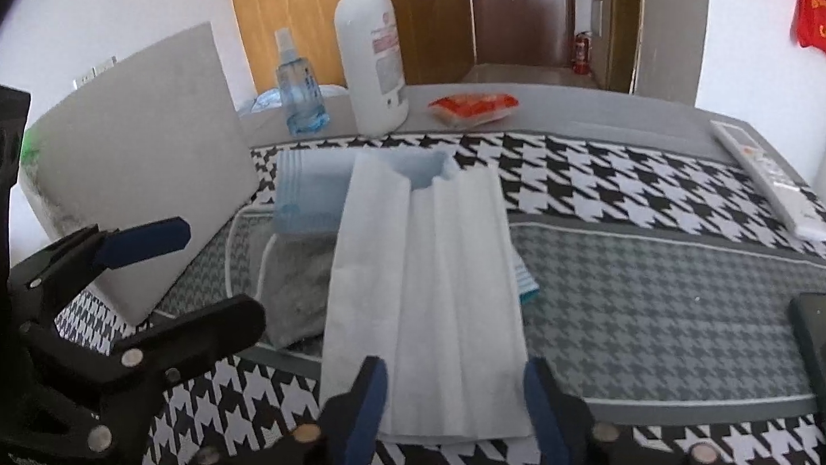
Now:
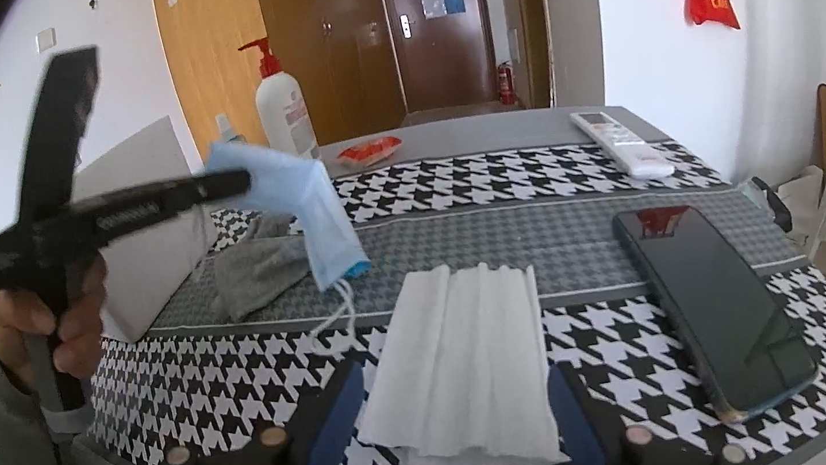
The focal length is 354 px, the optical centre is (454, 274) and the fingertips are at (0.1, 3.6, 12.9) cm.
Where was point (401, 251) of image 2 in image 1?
[546, 283]
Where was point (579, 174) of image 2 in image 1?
[739, 211]
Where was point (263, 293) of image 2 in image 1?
[321, 311]
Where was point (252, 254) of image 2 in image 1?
[309, 239]
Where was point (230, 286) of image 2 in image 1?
[272, 291]
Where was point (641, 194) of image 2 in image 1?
[800, 259]
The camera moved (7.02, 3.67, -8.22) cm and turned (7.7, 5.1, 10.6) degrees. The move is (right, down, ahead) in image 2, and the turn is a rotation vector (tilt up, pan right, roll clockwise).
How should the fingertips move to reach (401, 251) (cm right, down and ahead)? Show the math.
Same point in image 1: (546, 283)
Lens distortion: small
Without the rotation = (546, 283) rotated by (-7.7, -5.1, -10.6) degrees = (518, 316)
Parallax in x = 518 − 401 = 117 px
Pixels from centre = 518 − 454 = 64 px
Depth = (focal length × move right − pixels from centre × move ahead) / parallax = (354 × 7.02 − 64 × (-8.22)) / 117 = (2485.08 − (-526.08)) / 117 = 3011.16 / 117 = 25.7 cm
Right of the camera = (x − centre x) × depth / focal length = (401 − 454) × 25.7 / 354 = -3.8 cm
Down from the camera = (y − centre y) × depth / focal length = (251 − 274) × 25.7 / 354 = -1.7 cm
From the fingertips = (right, down, depth) − fingertips = (-3.8, -1.7, 25.7) − (0.1, 3.6, 12.9) = (-3.9, -5.3, 12.8) cm
Between the fingers? no
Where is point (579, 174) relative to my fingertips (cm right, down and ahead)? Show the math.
Same point in image 1: (739, 211)
Lens distortion: too large to triangulate
Estimated depth ≈ 30.8 cm
Right of the camera ≈ 11.8 cm
Down from the camera ≈ -9.4 cm
From the fingertips = (right, down, depth) − fingertips = (11.8, -9.4, 30.8) − (0.1, 3.6, 12.9) = (11.7, -13.0, 17.9) cm
Between the fingers? no
